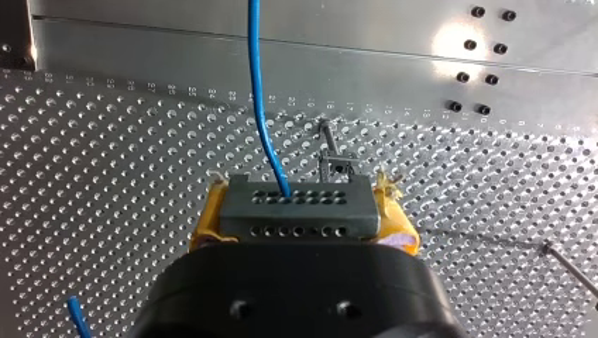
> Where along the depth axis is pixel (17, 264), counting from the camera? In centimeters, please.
It's about 49.1 cm away.
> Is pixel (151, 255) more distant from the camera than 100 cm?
no
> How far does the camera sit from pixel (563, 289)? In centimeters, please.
Estimated at 51.7 cm.
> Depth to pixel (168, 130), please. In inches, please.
Maybe 17.1 in.
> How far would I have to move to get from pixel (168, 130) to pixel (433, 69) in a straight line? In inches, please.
Around 10.8 in.
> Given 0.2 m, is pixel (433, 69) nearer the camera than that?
no
